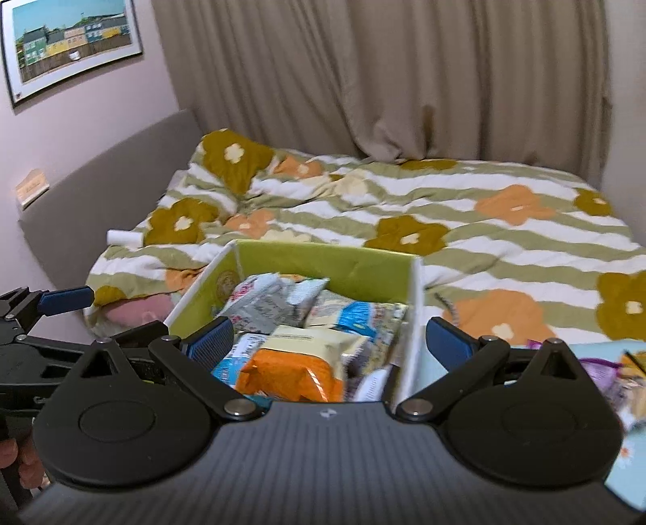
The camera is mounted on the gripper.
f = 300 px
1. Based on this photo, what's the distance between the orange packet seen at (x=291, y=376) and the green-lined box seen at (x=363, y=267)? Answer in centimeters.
17cm
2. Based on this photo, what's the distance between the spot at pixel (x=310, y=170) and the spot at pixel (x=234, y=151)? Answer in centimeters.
31cm
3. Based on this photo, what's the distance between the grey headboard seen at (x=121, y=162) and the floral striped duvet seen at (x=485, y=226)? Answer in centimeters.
136cm
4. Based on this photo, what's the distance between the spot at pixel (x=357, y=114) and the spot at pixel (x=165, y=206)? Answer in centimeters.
85cm
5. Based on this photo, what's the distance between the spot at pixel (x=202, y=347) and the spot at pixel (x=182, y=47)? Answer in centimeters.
168cm
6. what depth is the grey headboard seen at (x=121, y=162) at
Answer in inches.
39in
